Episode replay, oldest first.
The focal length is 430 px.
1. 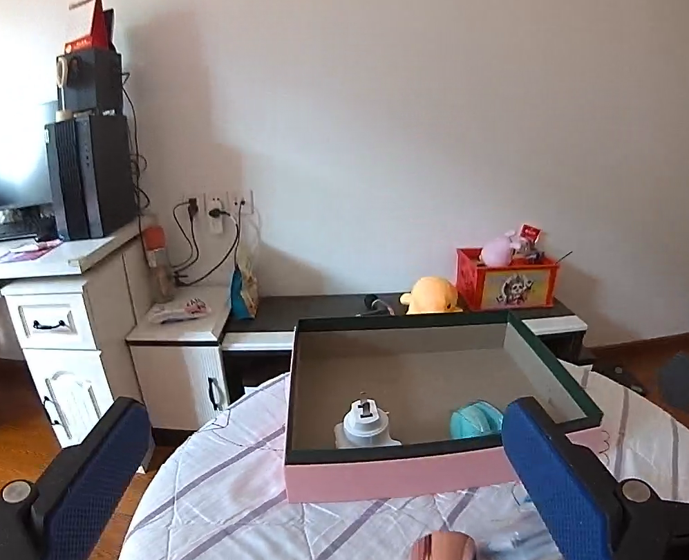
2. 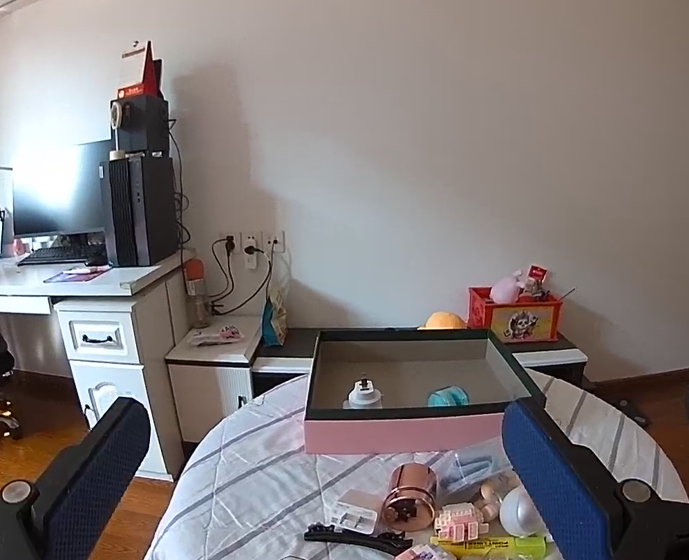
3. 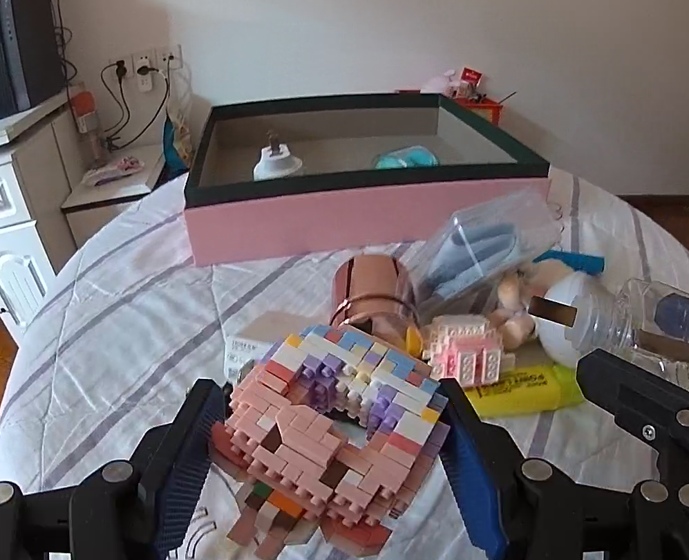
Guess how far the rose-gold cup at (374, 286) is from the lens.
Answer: about 0.213 meters
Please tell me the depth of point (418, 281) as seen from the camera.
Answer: about 0.229 meters
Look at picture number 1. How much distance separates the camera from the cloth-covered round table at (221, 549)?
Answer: about 0.262 meters
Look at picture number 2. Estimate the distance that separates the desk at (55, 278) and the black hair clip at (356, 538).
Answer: about 1.322 meters
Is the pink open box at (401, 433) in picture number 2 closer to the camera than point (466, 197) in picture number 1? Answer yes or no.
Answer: yes
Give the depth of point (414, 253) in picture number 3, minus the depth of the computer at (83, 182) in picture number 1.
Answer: -0.739 meters
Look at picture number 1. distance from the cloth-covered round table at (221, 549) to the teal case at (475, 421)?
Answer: about 0.233 meters
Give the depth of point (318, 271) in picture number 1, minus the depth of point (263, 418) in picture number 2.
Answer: 1.020 meters
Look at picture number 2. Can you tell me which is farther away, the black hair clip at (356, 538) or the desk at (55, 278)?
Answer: the desk
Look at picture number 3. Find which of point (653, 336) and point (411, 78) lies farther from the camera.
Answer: point (411, 78)
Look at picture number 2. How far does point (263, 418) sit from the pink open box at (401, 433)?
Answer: about 0.180 meters
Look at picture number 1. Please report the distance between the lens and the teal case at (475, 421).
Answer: about 0.344 meters
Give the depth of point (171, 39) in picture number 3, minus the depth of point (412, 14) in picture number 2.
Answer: -0.288 meters
